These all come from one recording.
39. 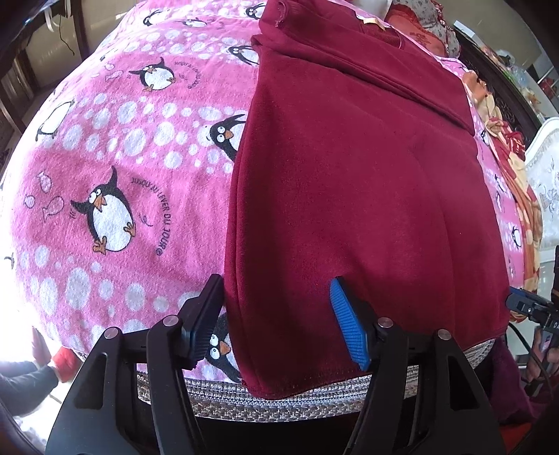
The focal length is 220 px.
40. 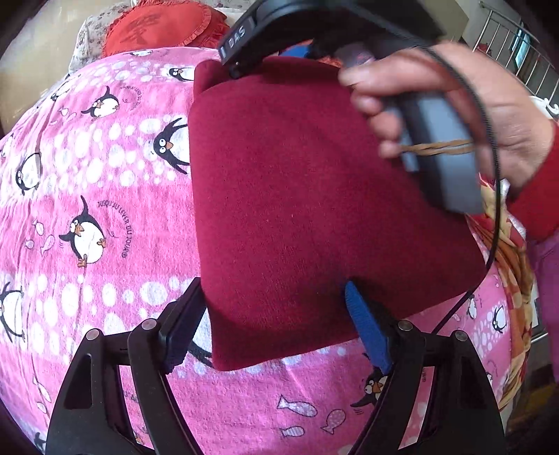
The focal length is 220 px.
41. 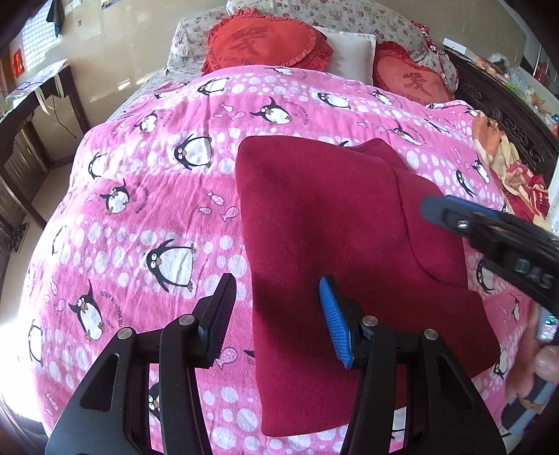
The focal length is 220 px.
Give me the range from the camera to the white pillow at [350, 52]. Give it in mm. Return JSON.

{"answer_mm": 522}

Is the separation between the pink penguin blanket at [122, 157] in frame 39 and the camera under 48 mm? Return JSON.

{"answer": false}

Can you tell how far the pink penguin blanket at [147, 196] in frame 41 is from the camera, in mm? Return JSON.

{"answer_mm": 217}

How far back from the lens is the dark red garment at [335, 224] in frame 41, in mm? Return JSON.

{"answer_mm": 152}

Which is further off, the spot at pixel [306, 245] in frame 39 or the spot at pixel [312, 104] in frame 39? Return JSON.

{"answer": "spot at pixel [312, 104] in frame 39"}

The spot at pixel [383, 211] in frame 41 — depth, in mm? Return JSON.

{"answer_mm": 154}

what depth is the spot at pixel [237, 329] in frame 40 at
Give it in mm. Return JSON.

{"answer_mm": 98}

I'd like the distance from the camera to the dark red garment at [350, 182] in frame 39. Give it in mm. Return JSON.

{"answer_mm": 146}

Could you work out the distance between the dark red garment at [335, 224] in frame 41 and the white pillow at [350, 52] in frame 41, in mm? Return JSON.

{"answer_mm": 732}

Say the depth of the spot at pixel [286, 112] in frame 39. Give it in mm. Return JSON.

{"answer_mm": 152}

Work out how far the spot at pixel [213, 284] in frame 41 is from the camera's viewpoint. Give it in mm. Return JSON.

{"answer_mm": 183}

